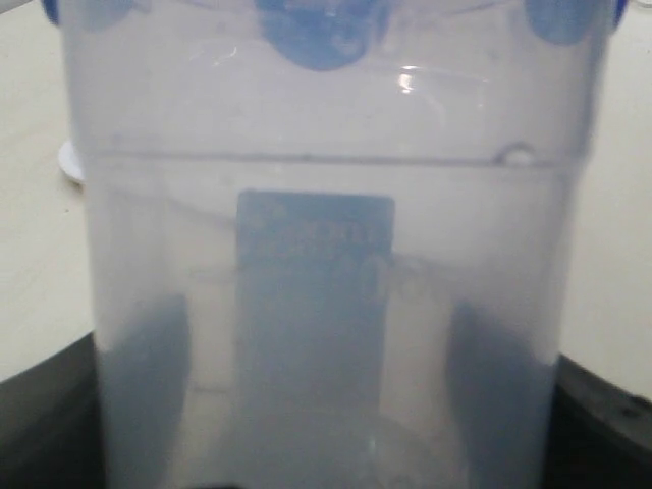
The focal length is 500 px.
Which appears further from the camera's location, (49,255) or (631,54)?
(631,54)

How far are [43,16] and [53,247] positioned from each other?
0.32 metres

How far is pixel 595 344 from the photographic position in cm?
19.9

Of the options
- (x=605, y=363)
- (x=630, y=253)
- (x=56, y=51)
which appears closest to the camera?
(x=605, y=363)

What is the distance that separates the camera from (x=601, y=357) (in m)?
0.20

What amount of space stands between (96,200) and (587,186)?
26.1 centimetres

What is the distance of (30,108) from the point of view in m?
0.33

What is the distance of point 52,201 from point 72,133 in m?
0.07

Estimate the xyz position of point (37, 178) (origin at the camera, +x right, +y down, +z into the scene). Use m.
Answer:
(-0.154, -0.023, 0.272)

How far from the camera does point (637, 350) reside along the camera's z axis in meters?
0.20

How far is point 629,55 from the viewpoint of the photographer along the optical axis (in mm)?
412

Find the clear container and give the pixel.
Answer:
(326,256)

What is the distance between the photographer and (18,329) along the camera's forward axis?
0.20m

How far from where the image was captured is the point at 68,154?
0.28m

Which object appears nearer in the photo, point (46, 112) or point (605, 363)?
point (605, 363)

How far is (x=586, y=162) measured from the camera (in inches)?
11.58

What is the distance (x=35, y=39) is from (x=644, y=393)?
0.47 m

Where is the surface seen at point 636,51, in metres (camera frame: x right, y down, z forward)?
(0.258, -0.141, 0.418)
